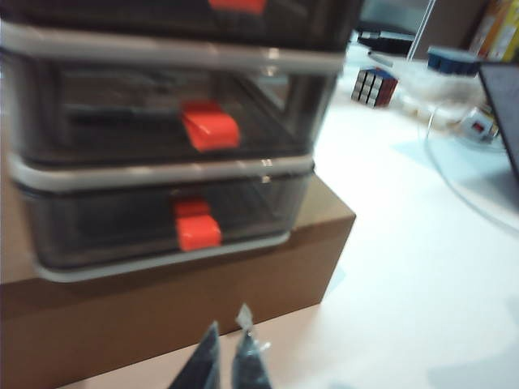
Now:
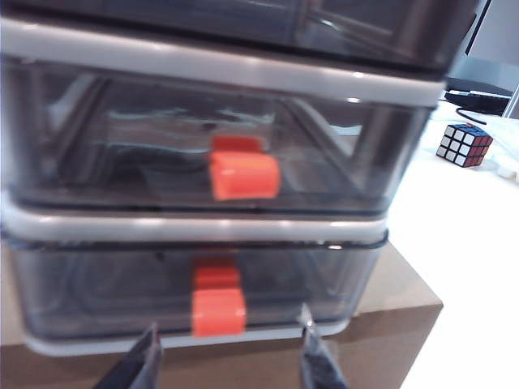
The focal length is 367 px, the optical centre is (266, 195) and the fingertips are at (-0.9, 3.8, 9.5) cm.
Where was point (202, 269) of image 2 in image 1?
[179, 204]
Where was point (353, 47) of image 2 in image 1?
[282, 35]
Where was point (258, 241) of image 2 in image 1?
[221, 179]
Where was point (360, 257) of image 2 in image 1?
[295, 185]
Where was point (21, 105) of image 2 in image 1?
[36, 92]
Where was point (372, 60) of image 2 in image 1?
[295, 44]
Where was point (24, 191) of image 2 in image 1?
[34, 153]
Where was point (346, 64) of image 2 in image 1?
[278, 46]
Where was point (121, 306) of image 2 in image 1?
[119, 238]
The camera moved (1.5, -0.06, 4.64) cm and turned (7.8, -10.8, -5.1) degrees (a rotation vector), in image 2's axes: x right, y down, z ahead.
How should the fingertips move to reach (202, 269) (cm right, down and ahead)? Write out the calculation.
Match in image 1: (179, 204)
Lens distortion: small
Without the rotation = (179, 204) rotated by (-7.8, 10.8, 5.1) degrees = (247, 249)
Parallax in x = 247 - 202 = 45 px
Pixels from centre = 247 - 266 = -19 px
Depth = (focal length * move right - pixels from centre * move ahead) / parallax = (367 * 1.5 - (-19) * 4.64) / 45 = (550.5 - (-88.16)) / 45 = 638.66 / 45 = 14.2 cm
Right of the camera = (x - centre x) * depth / focal length = (202 - 266) * 14.2 / 367 = -2.5 cm
Down from the camera = (y - centre y) * depth / focal length = (269 - 195) * 14.2 / 367 = 2.9 cm
From the fingertips = (right, down, depth) - fingertips = (-2.5, 2.9, 14.2) - (-0.9, 3.8, 9.5) = (-1.6, -0.9, 4.7) cm
Between the fingers? no
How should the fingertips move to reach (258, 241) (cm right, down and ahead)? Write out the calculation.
Match in image 1: (221, 179)
Lens distortion: small
Without the rotation = (221, 179) rotated by (-7.8, 10.8, 5.1) degrees = (290, 228)
Parallax in x = 290 - 258 = 32 px
Pixels from centre = 290 - 266 = 24 px
Depth = (focal length * move right - pixels from centre * move ahead) / parallax = (367 * 1.5 - 24 * 4.64) / 32 = (550.5 - 111.36) / 32 = 439.14 / 32 = 13.7 cm
Right of the camera = (x - centre x) * depth / focal length = (258 - 266) * 13.7 / 367 = -0.3 cm
Down from the camera = (y - centre y) * depth / focal length = (241 - 195) * 13.7 / 367 = 1.7 cm
From the fingertips = (right, down, depth) - fingertips = (-0.3, 1.7, 13.7) - (-0.9, 3.8, 9.5) = (0.6, -2.1, 4.2) cm
Between the fingers? no
